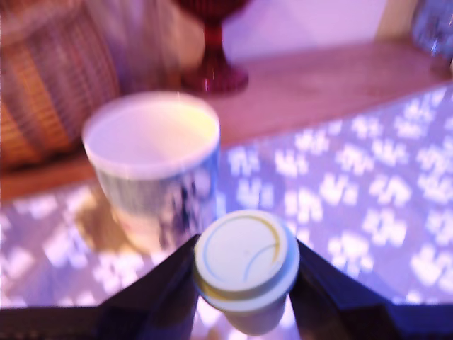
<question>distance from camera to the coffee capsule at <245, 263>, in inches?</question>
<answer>~3.9 in</answer>
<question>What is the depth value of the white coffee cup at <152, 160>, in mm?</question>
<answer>~248 mm</answer>
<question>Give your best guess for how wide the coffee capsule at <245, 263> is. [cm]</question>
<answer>~3.3 cm</answer>
